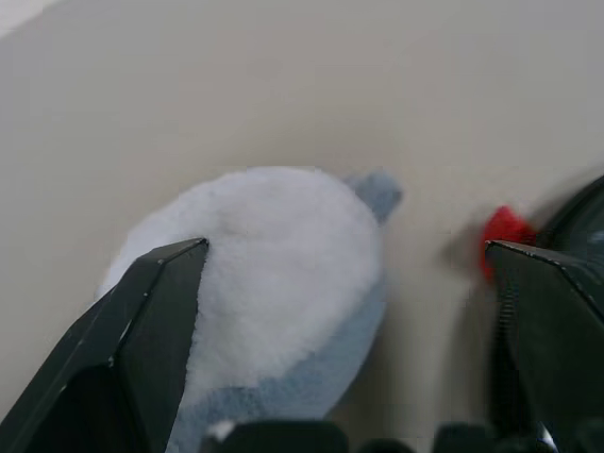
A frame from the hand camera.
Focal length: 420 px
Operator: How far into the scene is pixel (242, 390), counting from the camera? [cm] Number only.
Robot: 9.2
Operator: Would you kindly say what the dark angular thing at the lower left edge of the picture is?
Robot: It is one of the gripper's black fingers.
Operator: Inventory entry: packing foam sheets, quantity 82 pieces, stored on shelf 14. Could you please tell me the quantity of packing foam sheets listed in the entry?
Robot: The entry lists 82 pieces of packing foam sheets.
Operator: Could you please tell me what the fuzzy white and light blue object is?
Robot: It appears to be a soft plush toy.
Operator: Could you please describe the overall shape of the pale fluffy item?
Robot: It has a rounded, roughly oval shape.
